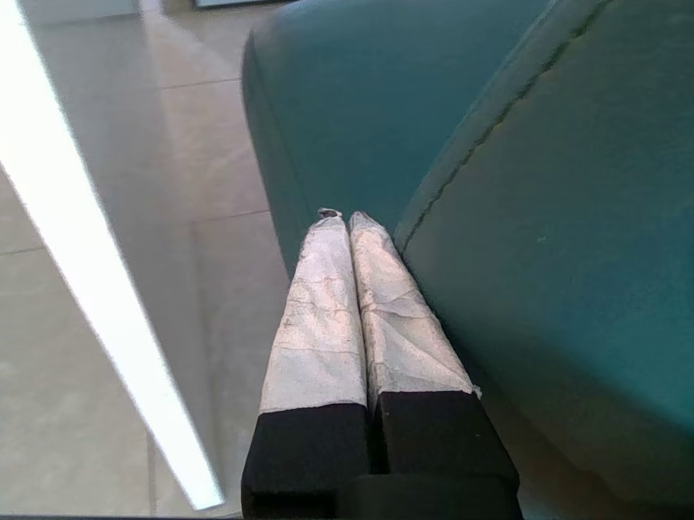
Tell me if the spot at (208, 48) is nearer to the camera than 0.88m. No
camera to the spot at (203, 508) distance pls 0.70m
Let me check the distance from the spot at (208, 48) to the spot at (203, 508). 1.50m
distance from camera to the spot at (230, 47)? 1.72m
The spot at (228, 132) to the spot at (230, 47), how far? 0.53m
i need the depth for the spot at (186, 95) 1.49m
